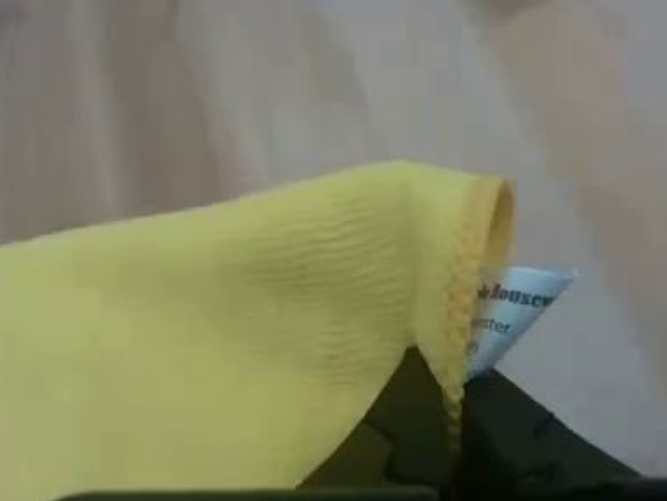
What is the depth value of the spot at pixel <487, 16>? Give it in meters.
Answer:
approximately 0.187 m
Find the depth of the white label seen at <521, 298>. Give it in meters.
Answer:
approximately 0.091 m
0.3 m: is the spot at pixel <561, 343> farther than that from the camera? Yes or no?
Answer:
no
